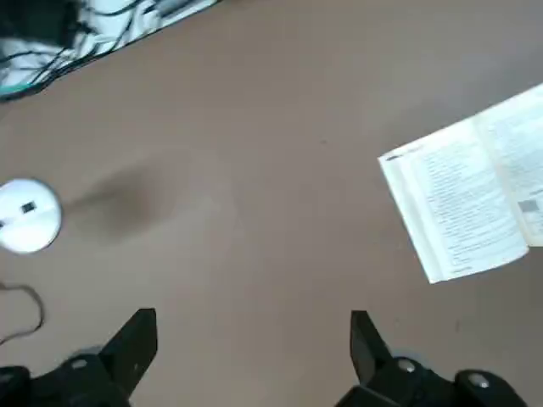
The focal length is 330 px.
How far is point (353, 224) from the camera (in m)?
0.580
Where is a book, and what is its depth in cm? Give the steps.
Pixel: (467, 182)
Edge pixels: (460, 122), (517, 259)
Size in pixels = √((517 − 460)² + (259 − 122)²) = 148 px
True size ≈ 24.6 cm
Distance from the camera = focal length × true size ÷ size in pixels = 330 × 24.6 ÷ 148 = 54.9 cm
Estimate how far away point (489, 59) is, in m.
0.546
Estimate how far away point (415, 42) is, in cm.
55.4
